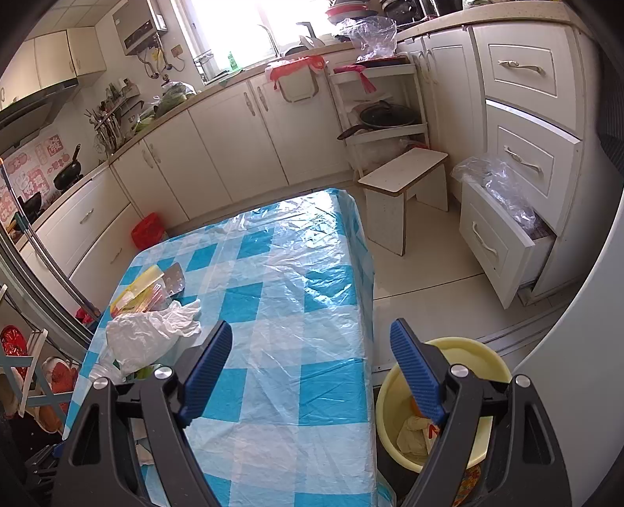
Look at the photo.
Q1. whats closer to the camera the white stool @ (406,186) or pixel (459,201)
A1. The white stool @ (406,186).

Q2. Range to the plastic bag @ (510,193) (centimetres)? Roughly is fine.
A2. 41 cm.

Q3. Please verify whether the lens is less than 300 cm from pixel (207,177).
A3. Yes.

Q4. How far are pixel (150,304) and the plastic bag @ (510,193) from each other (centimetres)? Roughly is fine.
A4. 71 cm.

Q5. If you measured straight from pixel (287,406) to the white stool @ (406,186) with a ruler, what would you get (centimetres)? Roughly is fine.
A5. 68 cm.

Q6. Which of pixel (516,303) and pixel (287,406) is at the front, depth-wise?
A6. Pixel (287,406).

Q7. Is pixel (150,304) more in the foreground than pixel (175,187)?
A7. Yes.

